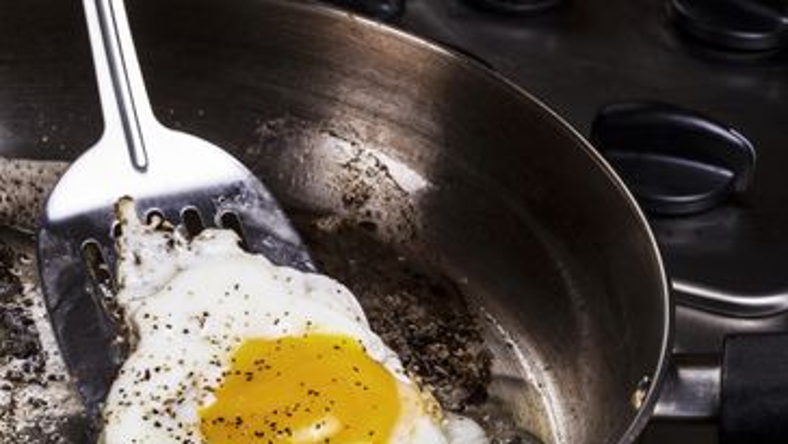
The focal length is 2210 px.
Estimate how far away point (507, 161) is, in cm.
54.1
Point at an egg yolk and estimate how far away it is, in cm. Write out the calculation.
Location: (301, 401)
Endpoints: (200, 410), (399, 393)
Size in the image = sqrt((399 - 200)^2 + (410 - 393)^2) = 200 px
Real size: about 4.4 cm
Distance = focal length * real size / size in the image = 2210 * 4.4 / 200 = 48.6 cm
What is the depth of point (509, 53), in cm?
66.8
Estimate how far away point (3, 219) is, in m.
0.571
